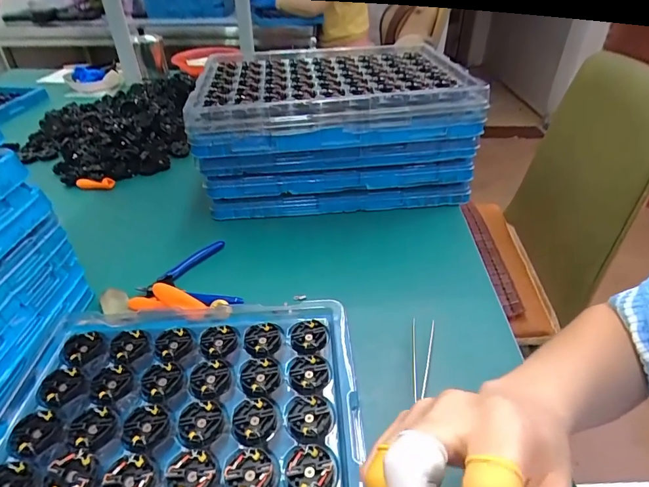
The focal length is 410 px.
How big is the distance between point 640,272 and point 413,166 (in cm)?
89.7

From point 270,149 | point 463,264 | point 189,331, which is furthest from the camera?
point 463,264

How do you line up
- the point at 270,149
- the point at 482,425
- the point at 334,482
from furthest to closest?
the point at 270,149 → the point at 334,482 → the point at 482,425

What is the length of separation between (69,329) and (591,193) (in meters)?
0.811

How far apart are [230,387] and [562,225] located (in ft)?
2.346

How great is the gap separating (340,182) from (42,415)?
1.320ft

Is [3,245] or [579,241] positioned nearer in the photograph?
[3,245]

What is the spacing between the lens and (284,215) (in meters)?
0.577

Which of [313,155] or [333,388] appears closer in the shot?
[333,388]

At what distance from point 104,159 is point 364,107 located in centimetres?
45.7

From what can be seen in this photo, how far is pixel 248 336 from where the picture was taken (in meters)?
0.355

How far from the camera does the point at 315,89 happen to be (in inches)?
21.51

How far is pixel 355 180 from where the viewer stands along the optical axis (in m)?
0.554

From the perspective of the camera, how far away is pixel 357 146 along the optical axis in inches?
19.95

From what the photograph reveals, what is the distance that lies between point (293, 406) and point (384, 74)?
0.469 m

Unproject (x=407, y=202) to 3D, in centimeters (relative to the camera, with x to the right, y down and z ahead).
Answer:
(11.8, -5.8, 57.6)

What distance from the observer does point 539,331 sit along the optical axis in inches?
29.22

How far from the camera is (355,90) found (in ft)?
1.775

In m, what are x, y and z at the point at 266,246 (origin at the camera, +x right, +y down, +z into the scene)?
(-0.092, 0.005, 0.640)

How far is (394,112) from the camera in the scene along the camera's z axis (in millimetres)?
489

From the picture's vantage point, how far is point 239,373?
1.081ft

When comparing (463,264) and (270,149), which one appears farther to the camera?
(463,264)

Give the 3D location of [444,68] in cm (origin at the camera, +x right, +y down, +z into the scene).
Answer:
(17.2, -25.1, 58.1)
